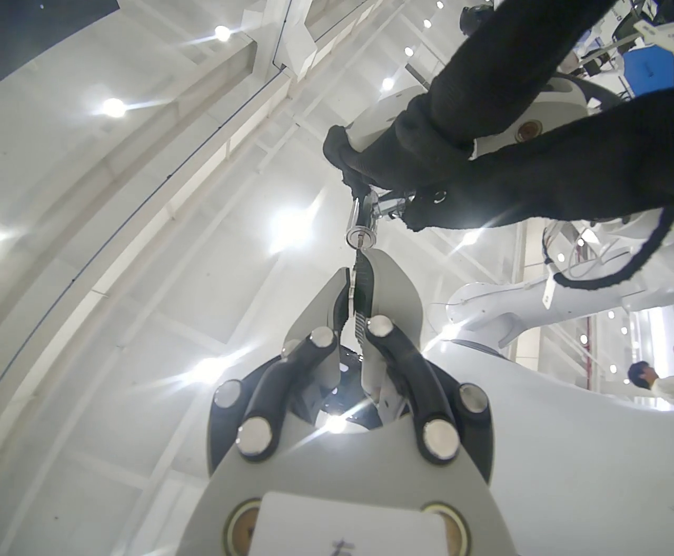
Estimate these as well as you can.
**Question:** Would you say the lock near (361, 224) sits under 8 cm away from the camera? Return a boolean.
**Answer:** False

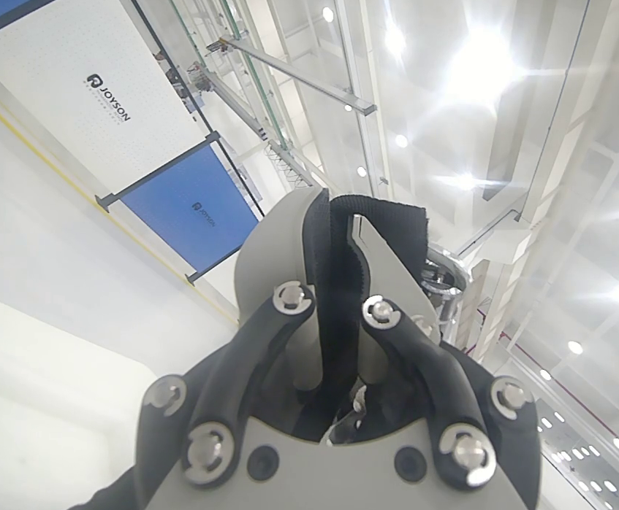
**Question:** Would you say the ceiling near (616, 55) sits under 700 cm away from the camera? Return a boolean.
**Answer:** True

